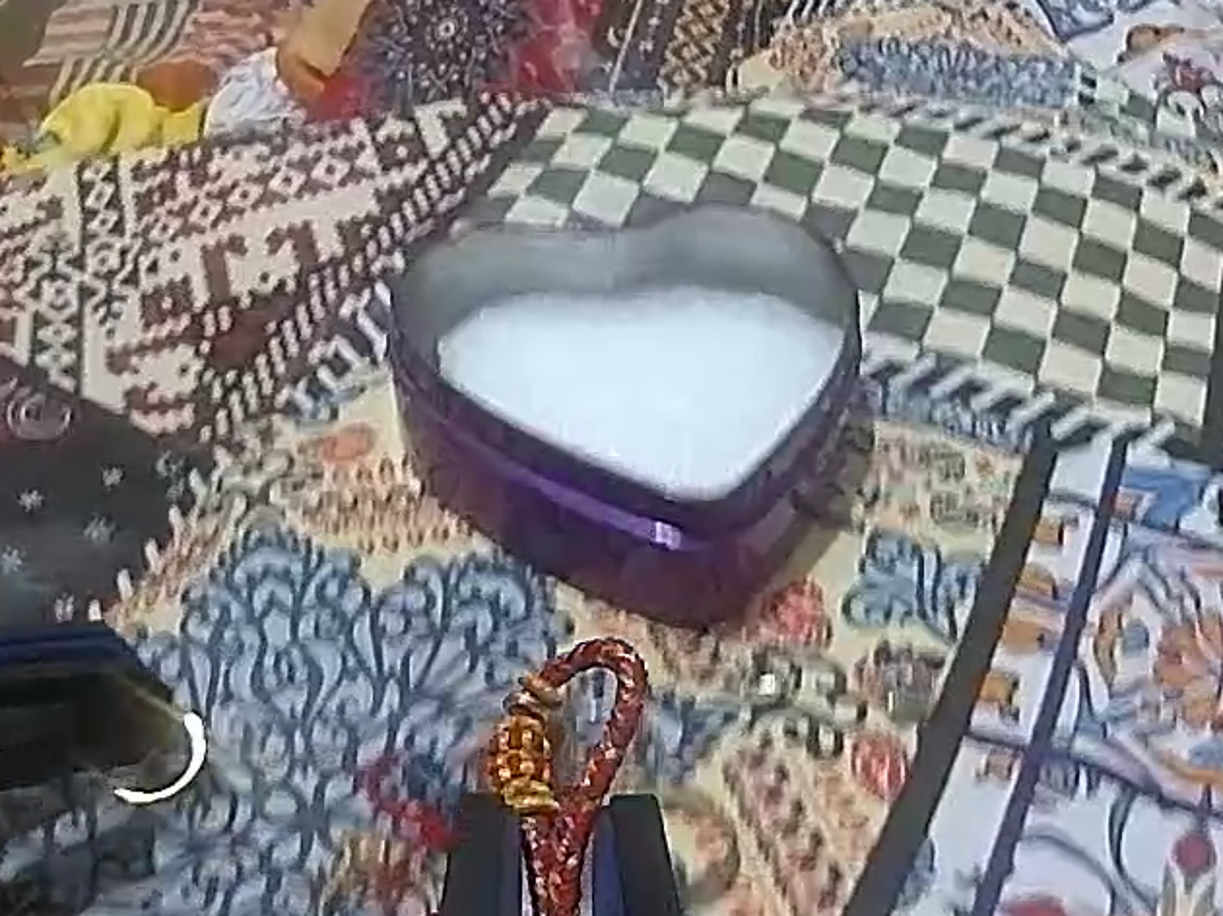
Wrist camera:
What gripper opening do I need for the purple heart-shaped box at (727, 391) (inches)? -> 3.5 in
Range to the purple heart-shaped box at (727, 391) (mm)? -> 241 mm
